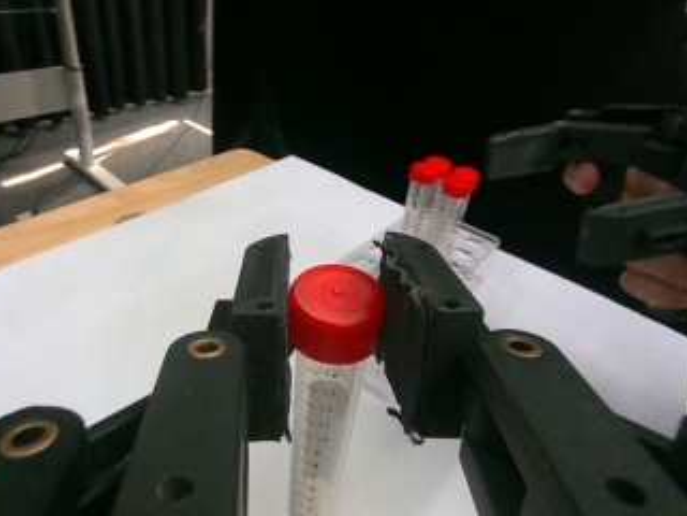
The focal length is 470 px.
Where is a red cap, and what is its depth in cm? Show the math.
Position in the image: (338, 306)
Edges: (337, 265), (337, 364)
Size in pixels = 364 - 265 = 99 px
Actual size: about 1.9 cm
Depth = focal length * actual size / size in pixels = 470 * 1.9 / 99 = 9.0 cm
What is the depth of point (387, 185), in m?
1.291
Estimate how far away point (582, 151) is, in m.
0.251
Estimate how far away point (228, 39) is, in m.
1.426
